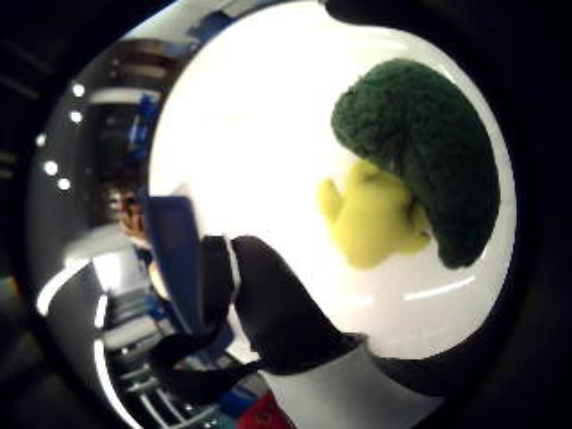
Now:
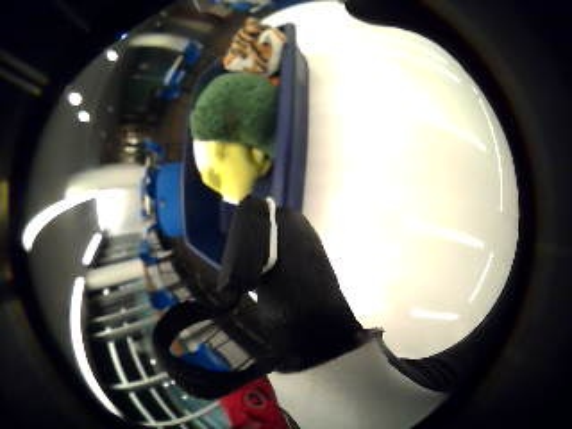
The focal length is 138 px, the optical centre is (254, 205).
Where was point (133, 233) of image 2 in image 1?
[135, 290]
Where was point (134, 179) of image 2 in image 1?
[125, 239]
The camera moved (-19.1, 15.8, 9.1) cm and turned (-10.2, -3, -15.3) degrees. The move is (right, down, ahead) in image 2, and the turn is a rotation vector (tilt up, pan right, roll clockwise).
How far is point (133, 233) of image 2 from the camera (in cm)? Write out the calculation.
In image 1: (135, 290)
Lens distortion: too large to triangulate
Depth by eye ≈ 408.1 cm
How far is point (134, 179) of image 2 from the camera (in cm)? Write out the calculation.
In image 1: (125, 239)
Lens distortion: too large to triangulate
Depth by eye ≈ 276.2 cm
